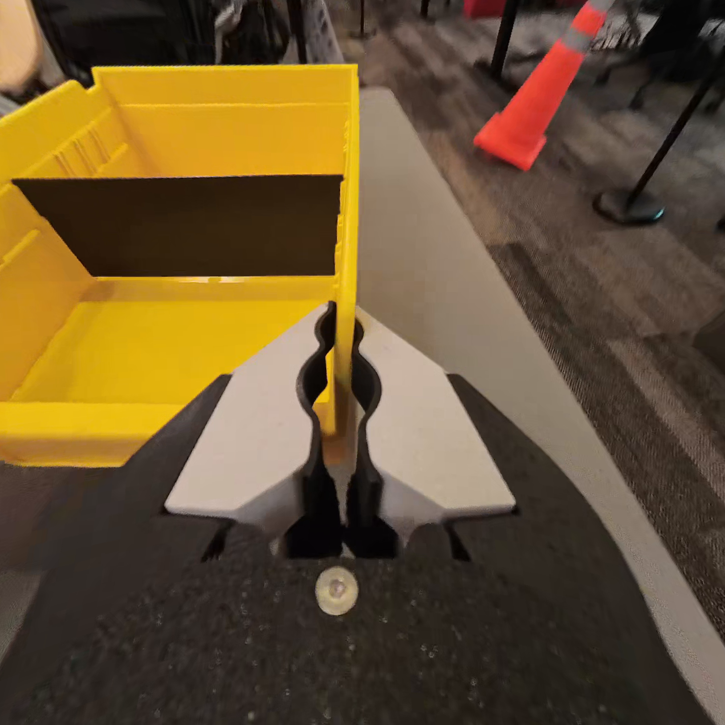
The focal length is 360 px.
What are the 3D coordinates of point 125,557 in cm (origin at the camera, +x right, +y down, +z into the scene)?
(-3.8, 3.1, 5.7)

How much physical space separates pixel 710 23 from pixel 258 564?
4.253 meters

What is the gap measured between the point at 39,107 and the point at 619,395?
4.017ft

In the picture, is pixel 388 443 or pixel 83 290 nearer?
pixel 388 443

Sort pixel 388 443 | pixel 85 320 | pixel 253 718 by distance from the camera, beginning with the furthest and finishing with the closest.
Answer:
1. pixel 85 320
2. pixel 388 443
3. pixel 253 718

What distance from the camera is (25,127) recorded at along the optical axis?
20.0 cm

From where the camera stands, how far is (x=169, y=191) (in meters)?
0.199

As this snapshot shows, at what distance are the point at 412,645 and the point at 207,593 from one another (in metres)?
0.028

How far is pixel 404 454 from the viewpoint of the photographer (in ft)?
0.248

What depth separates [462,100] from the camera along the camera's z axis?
214.6 cm

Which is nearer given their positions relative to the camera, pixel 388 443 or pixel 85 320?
pixel 388 443

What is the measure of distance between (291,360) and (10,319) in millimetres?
207

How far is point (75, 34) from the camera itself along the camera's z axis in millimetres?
1222

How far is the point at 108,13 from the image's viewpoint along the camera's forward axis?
1.197m

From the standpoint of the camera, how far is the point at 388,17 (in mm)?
3366

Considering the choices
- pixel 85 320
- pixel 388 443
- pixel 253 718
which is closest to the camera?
pixel 253 718

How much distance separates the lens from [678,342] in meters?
1.108

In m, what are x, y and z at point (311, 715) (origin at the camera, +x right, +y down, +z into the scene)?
(-0.006, 0.038, 0.041)

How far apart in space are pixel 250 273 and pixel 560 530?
23.9cm

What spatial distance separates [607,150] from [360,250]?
6.811 feet

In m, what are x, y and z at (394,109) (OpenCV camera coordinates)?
(0.046, -0.380, 0.518)

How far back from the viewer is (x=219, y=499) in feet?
0.215

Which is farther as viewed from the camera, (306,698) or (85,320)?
(85,320)
